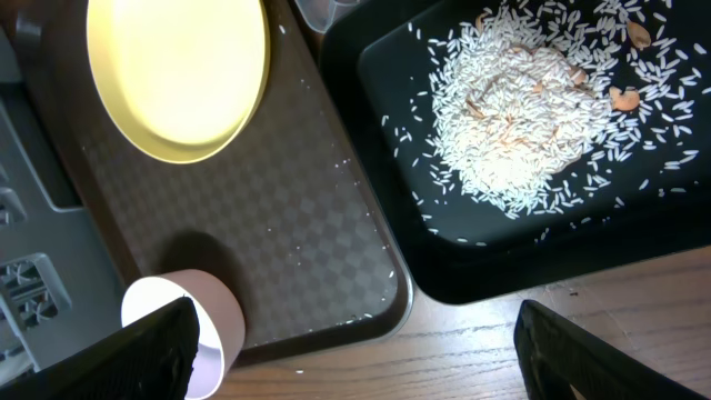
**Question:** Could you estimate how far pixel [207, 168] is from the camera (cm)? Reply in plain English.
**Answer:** In this image, the depth of pixel [207, 168] is roughly 32 cm.

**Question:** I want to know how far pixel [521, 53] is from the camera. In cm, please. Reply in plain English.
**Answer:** From the lens, pixel [521, 53] is about 21 cm away.

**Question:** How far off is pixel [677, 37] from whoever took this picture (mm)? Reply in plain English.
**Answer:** Pixel [677, 37] is at a depth of 186 mm.

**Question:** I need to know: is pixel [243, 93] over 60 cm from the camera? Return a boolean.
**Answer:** False

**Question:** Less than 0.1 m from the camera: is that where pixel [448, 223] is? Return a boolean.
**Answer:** False

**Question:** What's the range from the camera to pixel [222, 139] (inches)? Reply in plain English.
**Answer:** Looking through the camera, pixel [222, 139] is about 12 in away.

